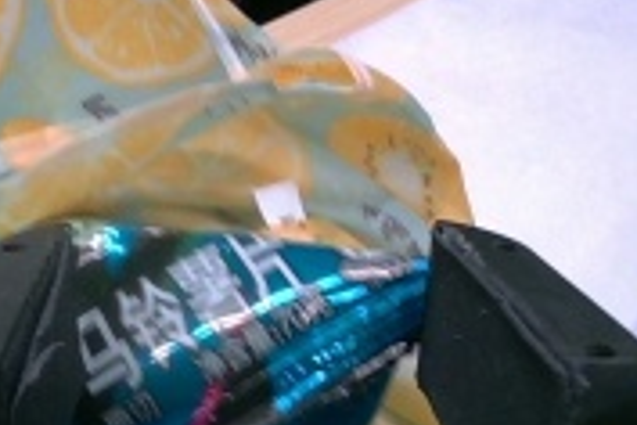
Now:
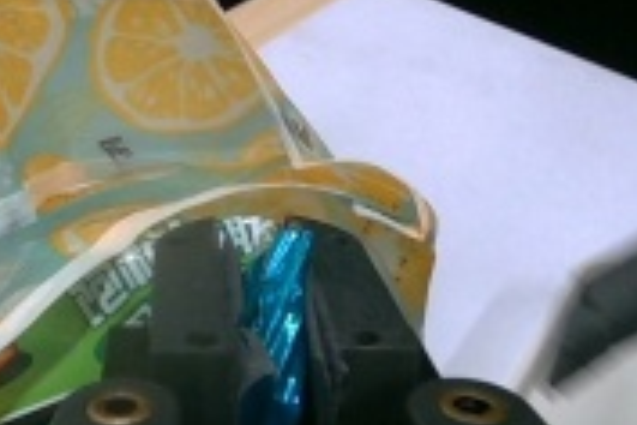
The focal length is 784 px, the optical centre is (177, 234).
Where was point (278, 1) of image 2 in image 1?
out of view
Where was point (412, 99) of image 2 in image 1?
[577, 56]
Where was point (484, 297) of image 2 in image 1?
out of view
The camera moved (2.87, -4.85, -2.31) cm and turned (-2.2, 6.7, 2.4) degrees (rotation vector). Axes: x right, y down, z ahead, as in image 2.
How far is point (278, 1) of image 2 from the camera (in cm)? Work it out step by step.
Match in image 1: out of view, so can't triangulate
Depth by eye ≈ 65.2 cm
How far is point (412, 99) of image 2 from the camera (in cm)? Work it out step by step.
Match in image 1: (577, 56)
Lens distortion: small
With the camera's turn undone = (577, 56) rotated by (2.2, -6.7, -2.4) degrees = (463, 20)
Parallax in y = 20 - 99 = -79 px
Pixels from centre = 20 - 234 = -214 px
Depth = (focal length × move down - pixels from centre × move ahead) / parallax = (784 × (-4.85) - (-214) × (-2.31)) / (-79) = (-3802.4 - 494.34) / (-79) = -4296.74 / (-79) = 54.4 cm
